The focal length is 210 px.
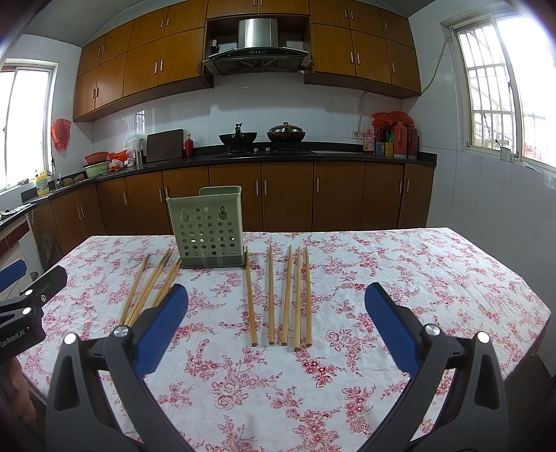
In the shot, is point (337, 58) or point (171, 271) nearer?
point (171, 271)

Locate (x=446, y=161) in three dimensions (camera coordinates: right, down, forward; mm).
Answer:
(1450, -559, 1336)

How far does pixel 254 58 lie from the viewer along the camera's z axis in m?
1.32

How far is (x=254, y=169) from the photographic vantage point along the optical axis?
4.800 ft

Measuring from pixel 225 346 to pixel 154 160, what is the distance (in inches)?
83.94

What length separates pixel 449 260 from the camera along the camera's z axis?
37.7cm

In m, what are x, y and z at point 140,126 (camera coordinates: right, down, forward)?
(-1.458, -1.069, 1.744)

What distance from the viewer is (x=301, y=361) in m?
0.21

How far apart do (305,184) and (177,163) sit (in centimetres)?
95.9

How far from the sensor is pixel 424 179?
60.89 inches

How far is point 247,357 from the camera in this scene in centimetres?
21.2

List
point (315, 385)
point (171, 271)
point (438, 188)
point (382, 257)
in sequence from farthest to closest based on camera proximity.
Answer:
point (438, 188) → point (382, 257) → point (171, 271) → point (315, 385)

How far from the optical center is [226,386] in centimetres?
17.4

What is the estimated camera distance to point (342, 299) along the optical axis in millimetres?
306

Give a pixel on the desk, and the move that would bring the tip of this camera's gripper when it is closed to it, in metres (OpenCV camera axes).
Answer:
(434,271), offset (0.327, 0.057, 0.220)

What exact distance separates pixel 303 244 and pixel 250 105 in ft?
5.87

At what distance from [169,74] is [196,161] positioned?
876 millimetres

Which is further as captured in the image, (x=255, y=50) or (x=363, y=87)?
(x=363, y=87)
